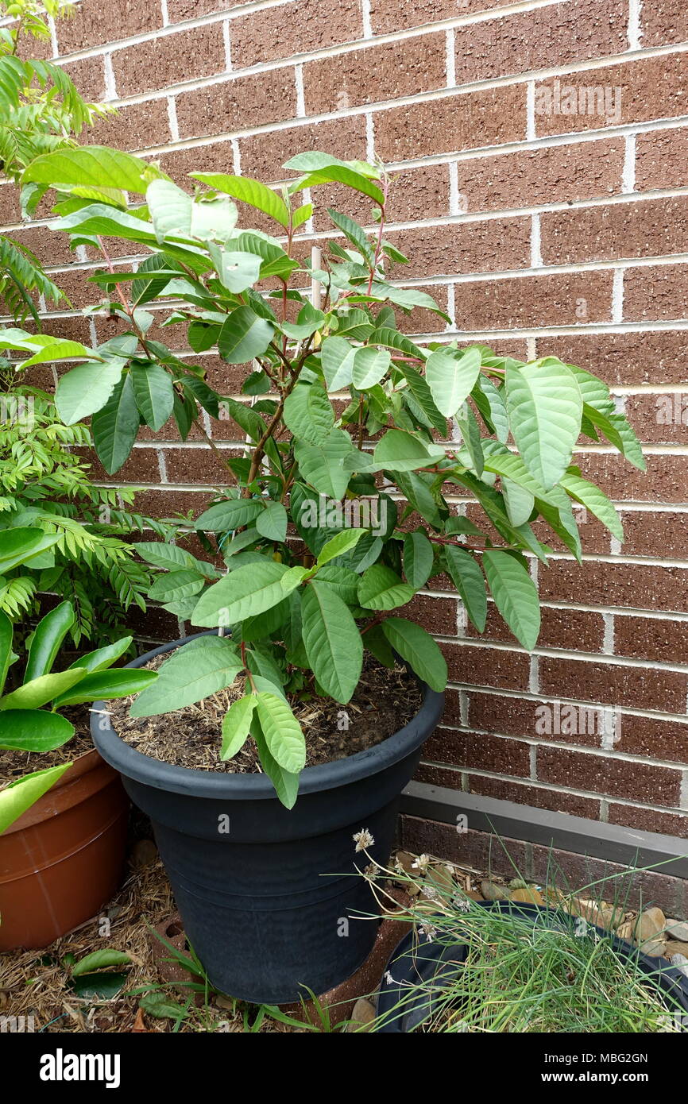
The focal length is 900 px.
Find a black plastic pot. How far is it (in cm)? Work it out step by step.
Position in the image: (274, 858)
Edge pixels: (95, 742), (370, 894)
Span in the image = √((370 − 95)² + (894 − 742)²) = 314 px
True span ≈ 38.3 cm
Depth = focal length × true span ÷ span in the image = 900 × 38.3 ÷ 314 = 109.8 cm
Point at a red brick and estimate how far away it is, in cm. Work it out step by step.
Position in the image: (540, 175)
Edge pixels: (458, 189), (622, 164)
Span in the image = √((622 − 458)² + (189 − 164)²) = 166 px
True span ≈ 21.7 cm
Depth = focal length × true span ÷ span in the image = 900 × 21.7 ÷ 166 = 117.7 cm
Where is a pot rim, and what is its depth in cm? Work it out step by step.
Position in the image: (257, 781)
Edge pixels: (104, 755), (422, 742)
Span in the image = √((422 − 104)² + (755 − 742)²) = 318 px
True span ≈ 36.0 cm
Depth = focal length × true span ÷ span in the image = 900 × 36.0 ÷ 318 = 101.9 cm
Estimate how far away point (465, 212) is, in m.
1.233
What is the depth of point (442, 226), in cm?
125.0
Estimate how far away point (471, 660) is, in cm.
137.0
